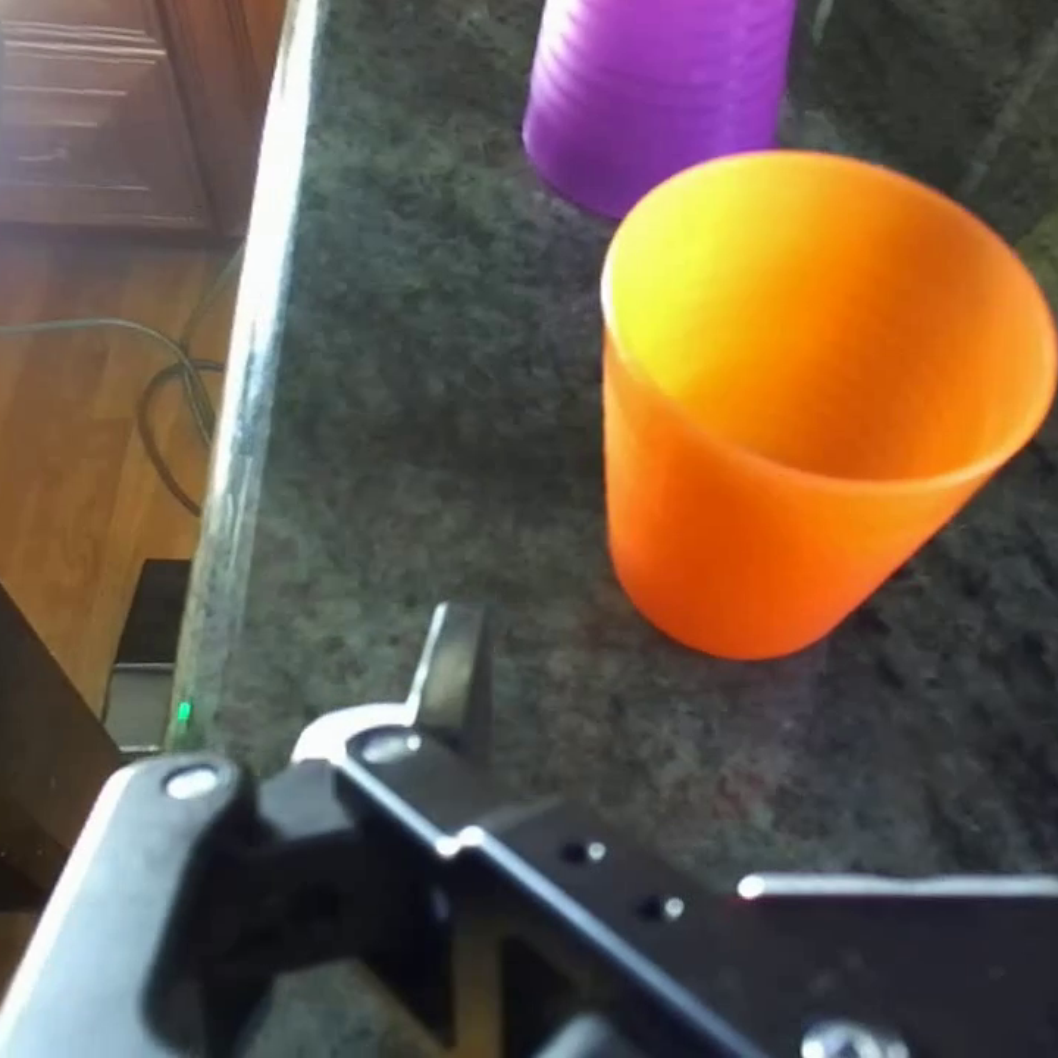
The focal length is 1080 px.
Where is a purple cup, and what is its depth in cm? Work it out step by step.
Position in the image: (660, 71)
Edges: (526, 109), (779, 109)
Apparent span = 779 - 526 = 253 px
True span ≈ 7.1 cm
Distance from the camera = focal length × true span / apparent span = 1080 × 7.1 / 253 = 30.3 cm
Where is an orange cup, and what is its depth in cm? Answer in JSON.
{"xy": [830, 328], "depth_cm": 22.6}
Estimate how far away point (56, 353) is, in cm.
137.1
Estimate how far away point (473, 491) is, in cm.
25.6
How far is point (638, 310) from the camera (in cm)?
19.8
